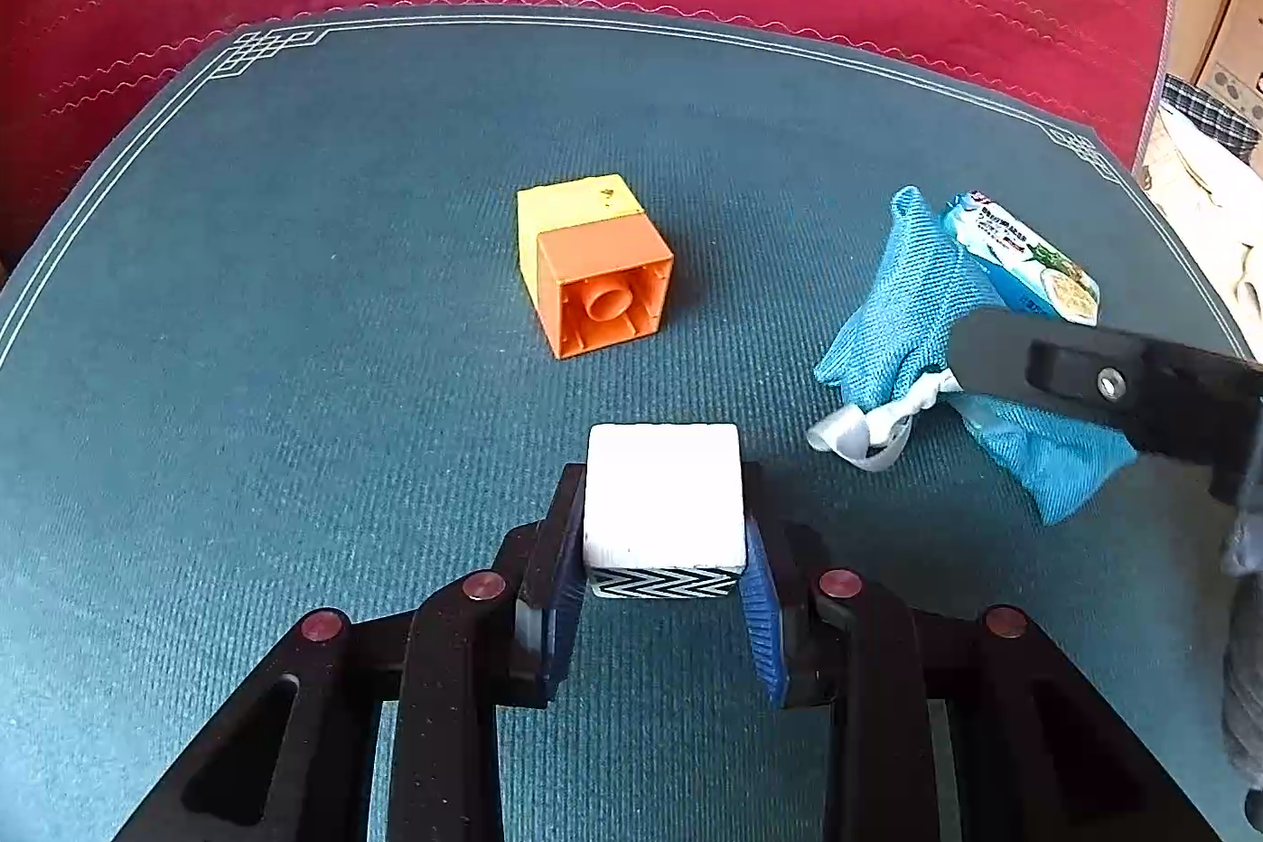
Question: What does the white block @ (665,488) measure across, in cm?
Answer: 3.0

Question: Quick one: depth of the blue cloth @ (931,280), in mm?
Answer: 134

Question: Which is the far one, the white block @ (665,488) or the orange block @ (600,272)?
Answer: orange block

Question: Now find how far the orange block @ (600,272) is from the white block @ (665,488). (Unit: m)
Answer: 0.057

